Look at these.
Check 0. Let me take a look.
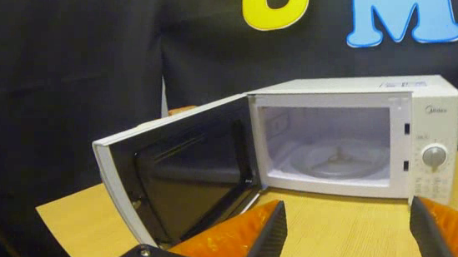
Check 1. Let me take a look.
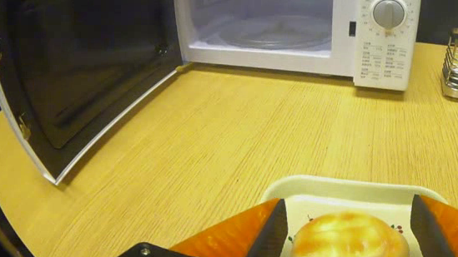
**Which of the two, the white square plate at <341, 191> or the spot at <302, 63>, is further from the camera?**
The spot at <302, 63>.

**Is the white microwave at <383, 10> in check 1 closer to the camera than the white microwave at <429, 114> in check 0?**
Yes.

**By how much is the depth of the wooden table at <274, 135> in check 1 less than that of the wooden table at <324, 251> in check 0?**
47 millimeters.

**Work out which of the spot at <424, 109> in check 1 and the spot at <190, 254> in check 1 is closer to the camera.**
The spot at <190, 254> in check 1.

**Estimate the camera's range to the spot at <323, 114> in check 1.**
Around 326 millimeters.

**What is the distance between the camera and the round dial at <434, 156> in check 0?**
Around 322 millimeters.

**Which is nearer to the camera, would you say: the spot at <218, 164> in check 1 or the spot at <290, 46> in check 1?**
The spot at <218, 164> in check 1.

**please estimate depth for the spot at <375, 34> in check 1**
Around 271 millimeters.

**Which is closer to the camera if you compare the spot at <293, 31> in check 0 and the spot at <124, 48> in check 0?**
The spot at <293, 31> in check 0.

